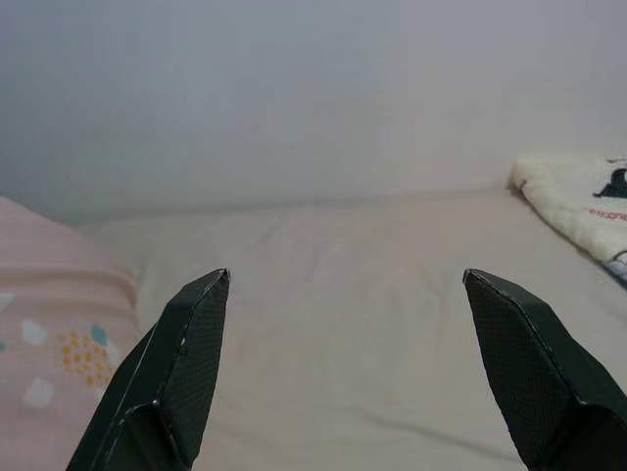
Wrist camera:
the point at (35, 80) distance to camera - 818 mm
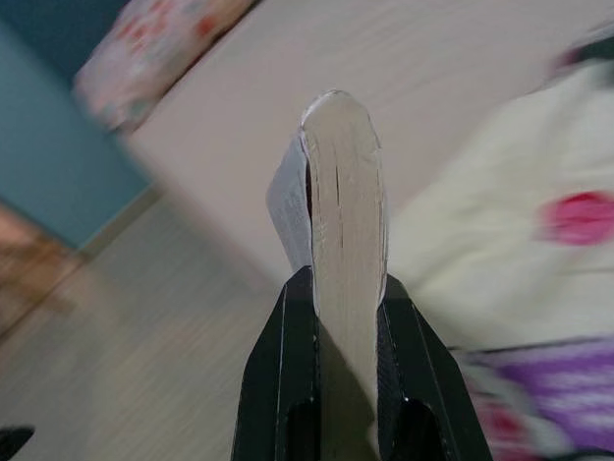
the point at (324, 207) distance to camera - 88 mm
